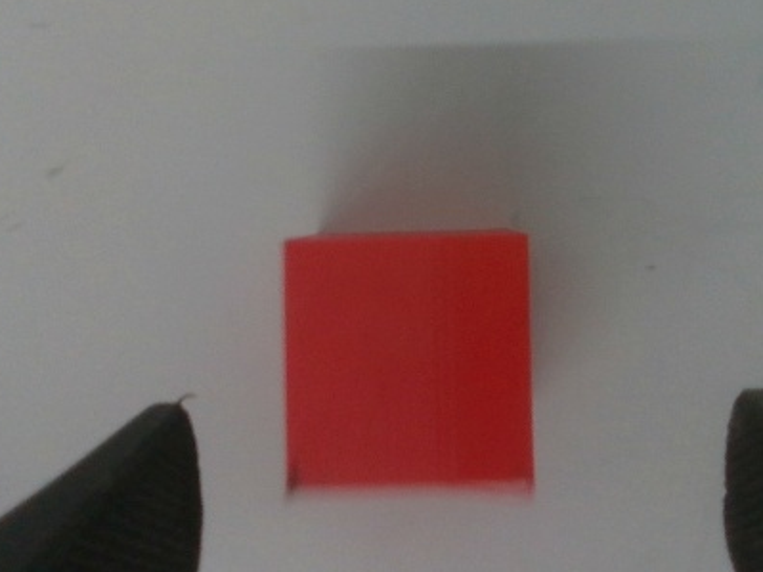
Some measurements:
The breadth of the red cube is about 0.051 metres.
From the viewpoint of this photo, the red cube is 0.179 metres away.
